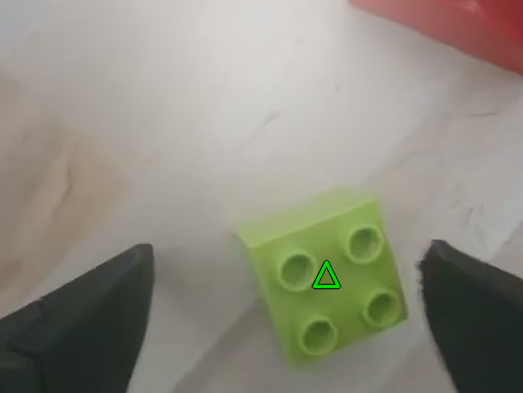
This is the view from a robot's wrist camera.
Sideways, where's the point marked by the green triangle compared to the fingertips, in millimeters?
right 8
